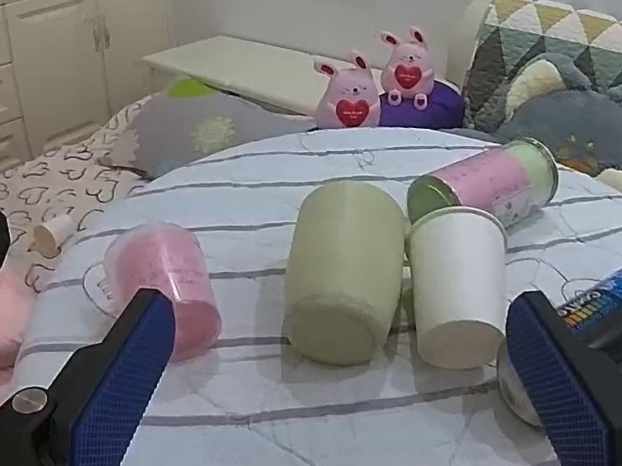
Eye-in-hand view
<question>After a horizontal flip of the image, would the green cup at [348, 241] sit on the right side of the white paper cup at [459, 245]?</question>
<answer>yes</answer>
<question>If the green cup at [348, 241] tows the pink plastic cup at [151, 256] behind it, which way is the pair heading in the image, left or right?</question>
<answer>right</answer>
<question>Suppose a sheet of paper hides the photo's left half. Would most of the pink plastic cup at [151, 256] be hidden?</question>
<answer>yes</answer>
